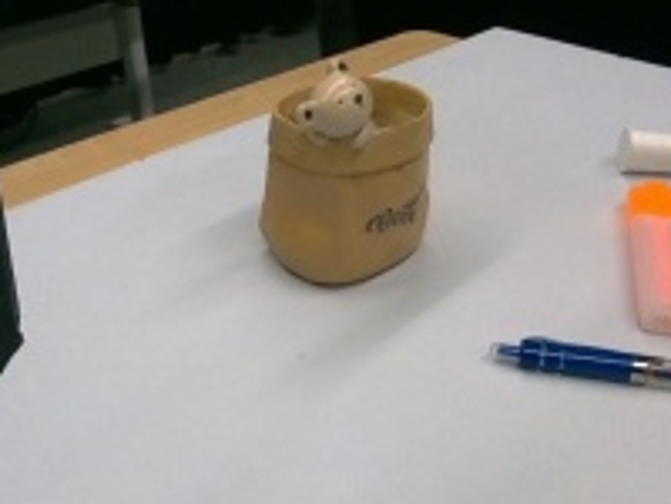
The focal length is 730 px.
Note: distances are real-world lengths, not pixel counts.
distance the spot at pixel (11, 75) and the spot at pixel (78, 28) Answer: About 0.204 meters
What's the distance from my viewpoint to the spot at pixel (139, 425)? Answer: About 0.278 meters
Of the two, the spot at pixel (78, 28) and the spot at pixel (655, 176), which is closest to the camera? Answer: The spot at pixel (655, 176)
